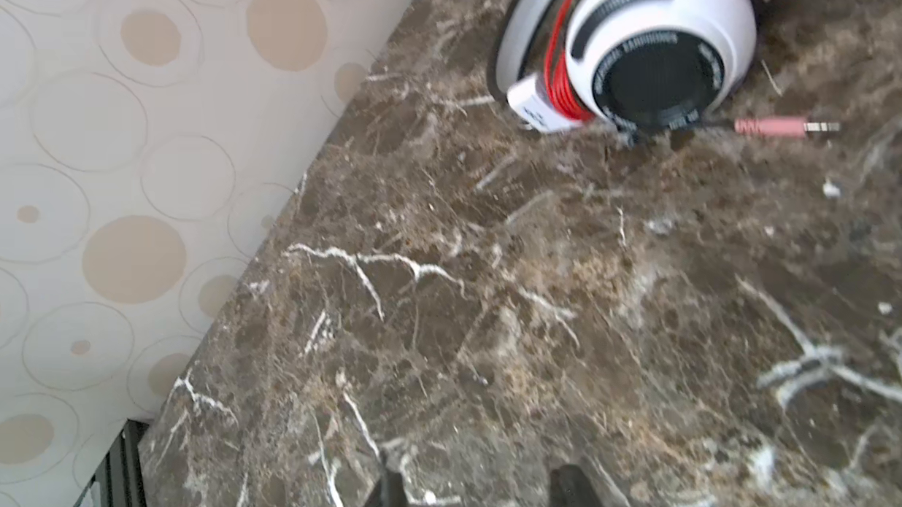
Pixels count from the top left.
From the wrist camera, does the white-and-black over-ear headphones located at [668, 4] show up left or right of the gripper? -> Going by the photo, right.
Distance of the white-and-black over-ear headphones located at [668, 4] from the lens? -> Maybe 0.233 m.
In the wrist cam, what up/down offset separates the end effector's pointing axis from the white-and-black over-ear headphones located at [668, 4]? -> Move 0.065 m up.
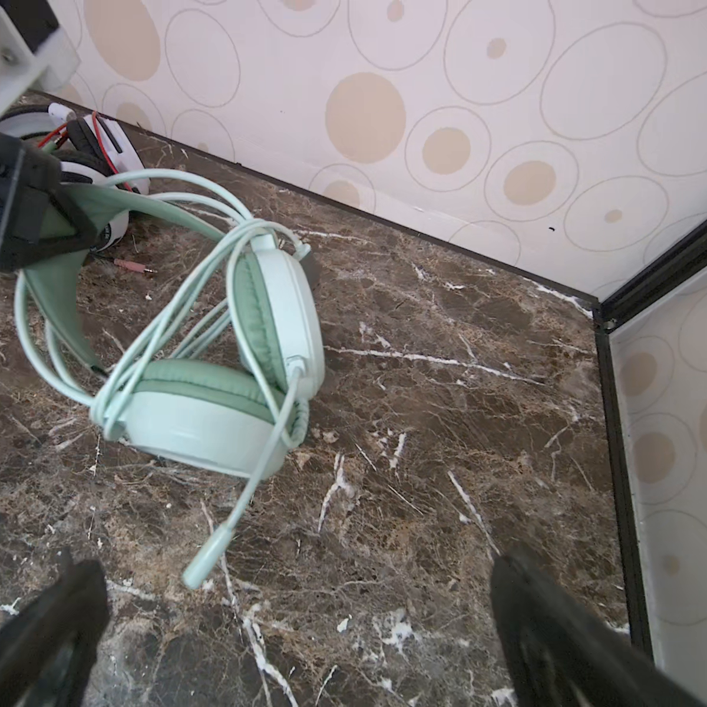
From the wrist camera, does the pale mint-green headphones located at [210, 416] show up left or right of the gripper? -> Going by the photo, left.
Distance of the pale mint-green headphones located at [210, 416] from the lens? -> Maybe 0.207 m.
